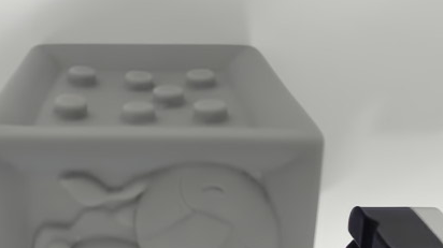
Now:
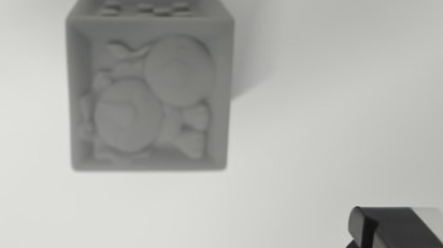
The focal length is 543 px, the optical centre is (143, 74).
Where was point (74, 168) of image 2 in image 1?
out of view
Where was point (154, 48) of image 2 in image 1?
[156, 188]
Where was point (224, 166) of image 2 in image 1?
out of view
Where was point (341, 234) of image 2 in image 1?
out of view
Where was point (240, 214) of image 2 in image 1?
out of view
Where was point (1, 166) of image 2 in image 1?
out of view
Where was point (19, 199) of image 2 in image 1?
out of view
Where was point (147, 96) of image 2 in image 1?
out of view
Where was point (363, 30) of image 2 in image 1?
out of view
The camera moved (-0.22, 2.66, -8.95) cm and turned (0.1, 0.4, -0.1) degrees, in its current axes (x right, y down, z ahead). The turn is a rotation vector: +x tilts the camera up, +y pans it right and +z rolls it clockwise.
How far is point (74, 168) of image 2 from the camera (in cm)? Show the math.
In image 1: out of view, so can't triangulate
Depth ≈ 18.5 cm
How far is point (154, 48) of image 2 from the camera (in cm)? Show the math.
In image 1: (156, 188)
Lens distortion: small
With the camera's turn undone = (156, 188) rotated by (-0.1, -0.4, 0.1) degrees = (152, 189)
Disparity in y = 189 − 48 = 141 px
Pixels from centre = 189 − 74 = 115 px
Depth = (focal length × move down − pixels from centre × move ahead) ÷ disparity = (543 × 2.66 − 115 × (-8.95)) ÷ 141 = (1444.38 − (-1029.25)) ÷ 141 = 2473.63 ÷ 141 = 17.5 cm
